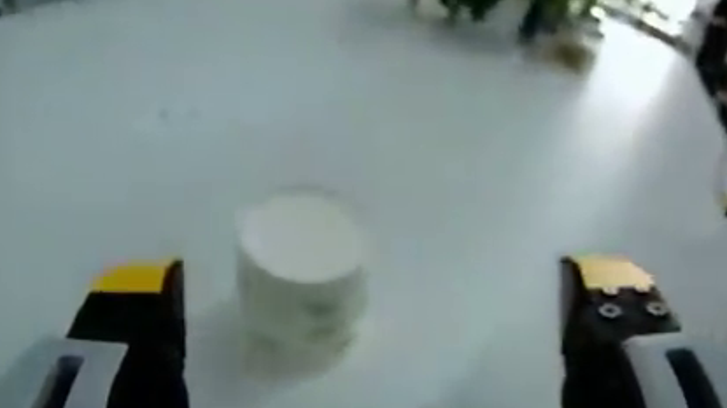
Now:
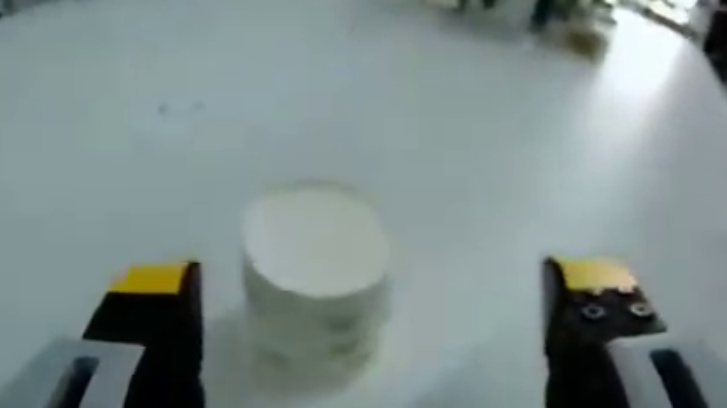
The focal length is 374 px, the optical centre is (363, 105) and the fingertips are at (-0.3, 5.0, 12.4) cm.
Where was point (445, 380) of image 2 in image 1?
[445, 391]
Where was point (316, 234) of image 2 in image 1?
[302, 232]
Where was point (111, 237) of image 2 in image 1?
[107, 234]
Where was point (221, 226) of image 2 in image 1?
[214, 227]
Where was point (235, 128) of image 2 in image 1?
[229, 134]
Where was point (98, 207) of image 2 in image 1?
[96, 206]
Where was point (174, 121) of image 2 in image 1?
[169, 126]
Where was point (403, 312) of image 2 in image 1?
[388, 313]
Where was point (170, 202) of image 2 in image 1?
[165, 202]
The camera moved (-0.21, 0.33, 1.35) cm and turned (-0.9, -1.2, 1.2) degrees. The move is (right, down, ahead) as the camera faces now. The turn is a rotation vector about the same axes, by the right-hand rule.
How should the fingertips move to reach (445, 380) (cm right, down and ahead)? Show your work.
Same point in image 1: (445, 391)
Lens distortion: too large to triangulate
Estimated depth ≈ 13.6 cm
Right of the camera ≈ 3.8 cm
Down from the camera ≈ 12.8 cm
From the fingertips = (right, down, depth) - fingertips = (3.8, 12.8, 13.6) - (-0.3, 5.0, 12.4) = (4.1, 7.8, 1.2) cm
Between the fingers? no
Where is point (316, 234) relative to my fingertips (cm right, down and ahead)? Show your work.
Same point in image 1: (302, 232)
Lens distortion: small
Without the rotation = (302, 232) rotated by (0.9, 1.2, -1.2) degrees = (313, 226)
Disparity in y = 226 - 234 = -8 px, too small to triangulate
Estimated depth ≈ 11.7 cm
Right of the camera ≈ -1.5 cm
Down from the camera ≈ 4.2 cm
From the fingertips = (right, down, depth) - fingertips = (-1.5, 4.2, 11.7) - (-0.3, 5.0, 12.4) = (-1.2, -0.8, -0.7) cm
Between the fingers? yes
